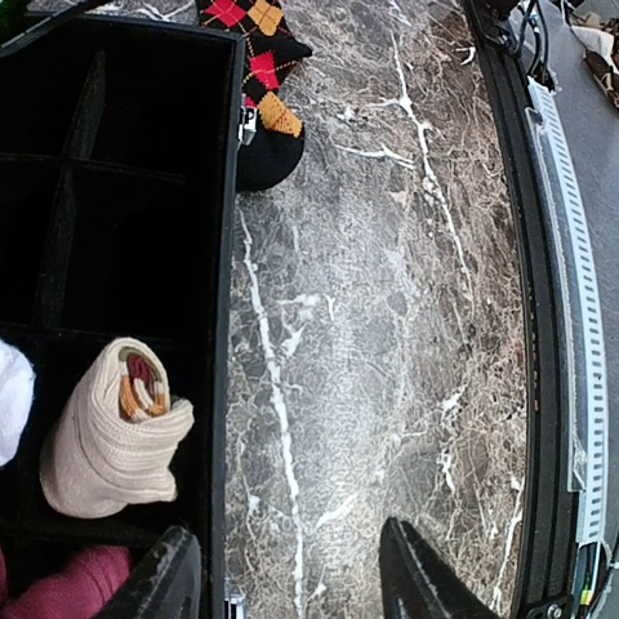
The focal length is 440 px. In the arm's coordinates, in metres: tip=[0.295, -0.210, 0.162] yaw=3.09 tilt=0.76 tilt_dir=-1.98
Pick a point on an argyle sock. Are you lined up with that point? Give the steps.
Argyle sock: pixel (272, 155)
Going straight down, the gripper lands at: (230, 502)
Error right in the picture ≈ 0.033 m
Error up in the picture ≈ 0.194 m
Picture right, in the arm's axes = (cos(yaw), sin(yaw)) = (cos(3.09), sin(3.09)) = (-0.999, 0.052)
Picture up, in the arm's axes = (-sin(yaw), cos(yaw)) = (-0.052, -0.999)
Move = error right × picture right + error up × picture up = 0.033 × (-0.999, 0.052) + 0.194 × (-0.052, -0.999) = (-0.043, -0.192) m
Target = tip + move = (0.295, -0.210) + (-0.043, -0.192) = (0.252, -0.402) m
Length of the move = √((-0.043)² + (-0.192)²) = 0.197 m
Lined up (within 0.02 m)? 0.197 ≥ 0.02, so no
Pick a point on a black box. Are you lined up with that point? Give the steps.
Black box: pixel (94, 192)
Going straight down, the gripper lands at: (230, 502)
Error right in the picture ≈ -0.068 m
Error up in the picture ≈ 0.145 m
Picture right, in the arm's axes = (cos(yaw), sin(yaw)) = (cos(3.09), sin(3.09)) = (-0.999, 0.052)
Picture up, in the arm's axes = (-sin(yaw), cos(yaw)) = (-0.052, -0.999)
Move = error right × picture right + error up × picture up = -0.068 × (-0.999, 0.052) + 0.145 × (-0.052, -0.999) = (0.060, -0.148) m
Target = tip + move = (0.295, -0.210) + (0.060, -0.148) = (0.355, -0.358) m
Length of the move = √(0.060² + (-0.148)²) = 0.160 m
Lined up (within 0.02 m)? 0.160 ≥ 0.02, so no
